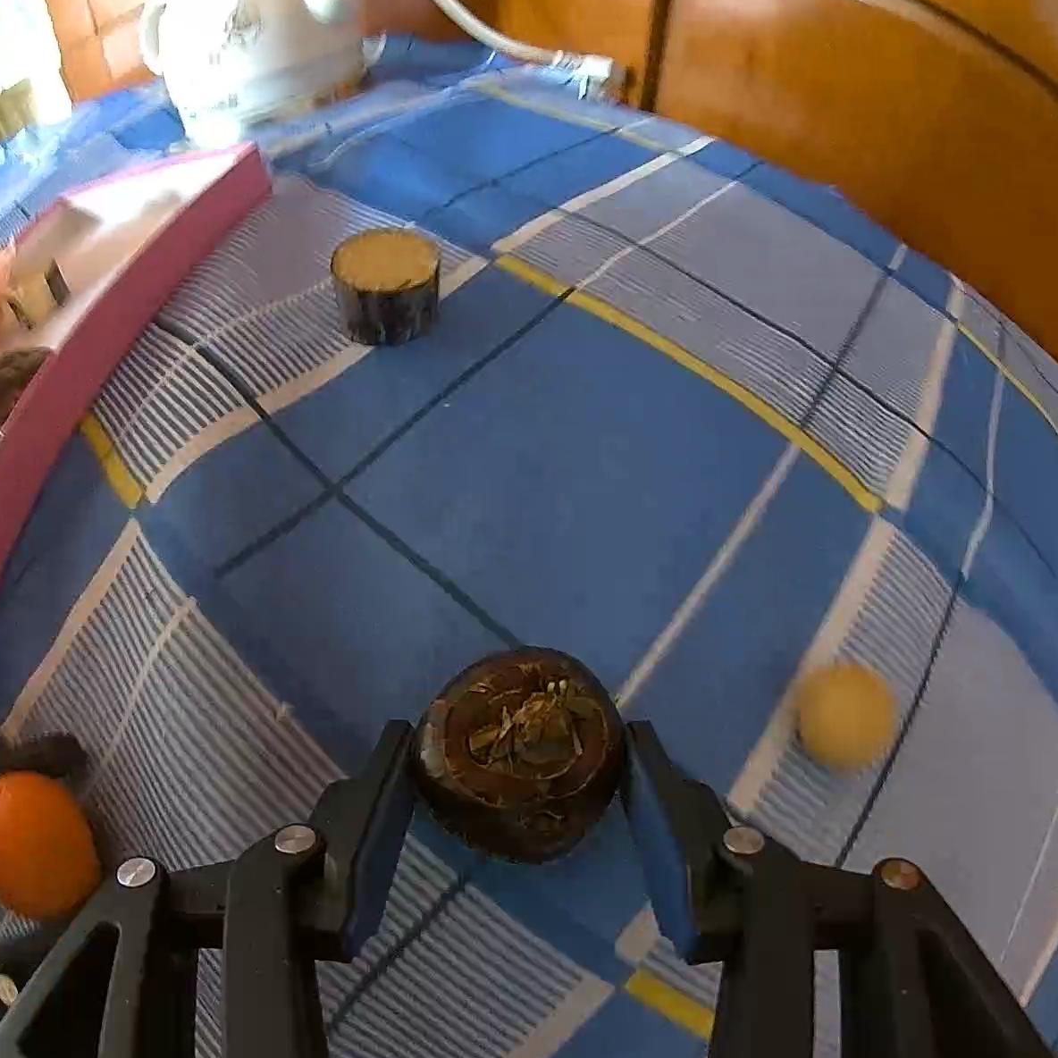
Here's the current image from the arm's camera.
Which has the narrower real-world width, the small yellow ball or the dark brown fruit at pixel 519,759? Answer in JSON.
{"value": "small yellow ball"}

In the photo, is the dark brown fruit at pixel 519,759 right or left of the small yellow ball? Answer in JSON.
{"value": "left"}

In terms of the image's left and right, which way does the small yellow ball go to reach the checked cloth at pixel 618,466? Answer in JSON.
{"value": "left"}

